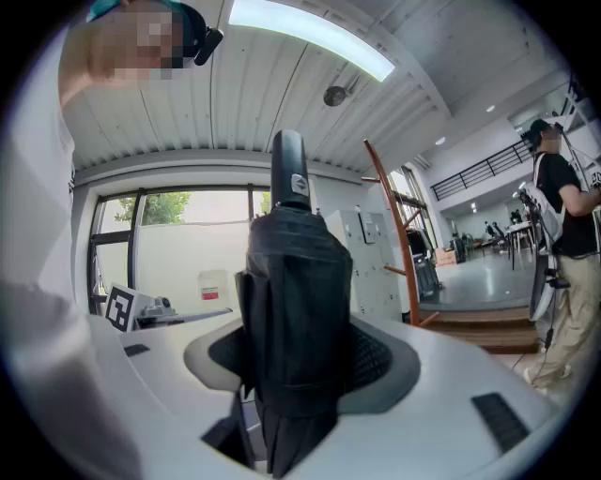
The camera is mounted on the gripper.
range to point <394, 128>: 151 centimetres.
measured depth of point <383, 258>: 177 centimetres.
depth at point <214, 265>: 161 centimetres.
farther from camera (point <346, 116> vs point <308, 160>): Point <308, 160>.
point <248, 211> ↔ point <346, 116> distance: 179 centimetres.
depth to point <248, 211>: 192 centimetres.
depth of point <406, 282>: 186 centimetres.
